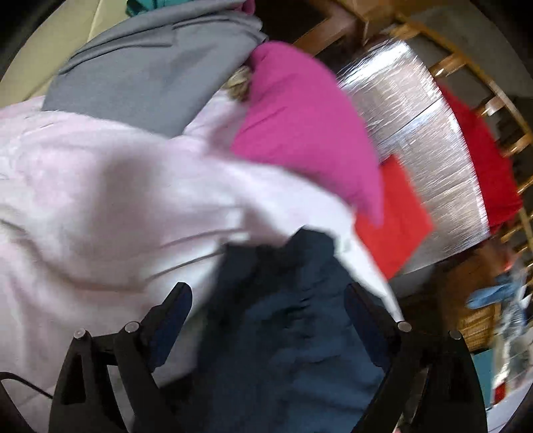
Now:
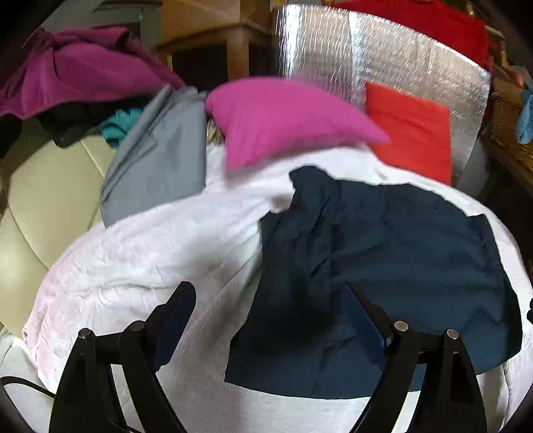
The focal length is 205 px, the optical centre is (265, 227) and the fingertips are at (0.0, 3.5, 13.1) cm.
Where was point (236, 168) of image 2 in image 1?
[237, 153]
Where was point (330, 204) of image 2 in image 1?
[318, 286]
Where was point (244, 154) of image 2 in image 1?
[261, 146]
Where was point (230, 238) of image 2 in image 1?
[173, 241]
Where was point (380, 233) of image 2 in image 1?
[340, 343]
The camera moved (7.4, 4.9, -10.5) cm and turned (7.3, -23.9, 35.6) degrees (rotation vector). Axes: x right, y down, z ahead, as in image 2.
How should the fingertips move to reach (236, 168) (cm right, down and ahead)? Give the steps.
Same point in image 1: (237, 153)
Lens distortion: small
Corrected for the turn = (237, 153) rotated by (-7.3, 23.9, -35.6) degrees = (289, 184)
Disparity in x = 289 - 236 = 53 px
Pixels from centre = 289 - 265 = 24 px
Depth = (focal length × move right - pixels from centre × move ahead) / disparity = (205 × 7.4 - 24 × (-10.5)) / 53 = (1517 - (-252)) / 53 = 1769 / 53 = 33.4 cm
Right of the camera ≈ -5.0 cm
Down from the camera ≈ -10.1 cm
From the fingertips = (right, down, depth) - fingertips = (-5.0, -10.1, 33.4) - (0.0, 3.5, 13.1) = (-5.0, -13.6, 20.3) cm
Is that point where the fingertips would close? no
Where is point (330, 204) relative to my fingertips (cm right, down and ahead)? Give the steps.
Same point in image 1: (318, 286)
Lens distortion: small
Corrected for the turn = (318, 286) rotated by (-7.3, 23.9, -35.6) degrees = (472, 247)
Disparity in x = 472 - 330 = 142 px
Pixels from centre = 472 - 265 = 207 px
Depth = (focal length × move right - pixels from centre × move ahead) / disparity = (205 × 7.4 - 207 × (-10.5)) / 142 = (1517 - (-2173.5)) / 142 = 3690.5 / 142 = 26.0 cm
Right of the camera ≈ 8.5 cm
Down from the camera ≈ -3.2 cm
From the fingertips = (right, down, depth) - fingertips = (8.5, -3.2, 26.0) - (0.0, 3.5, 13.1) = (8.5, -6.7, 12.9) cm
Is that point where the fingertips would close? no
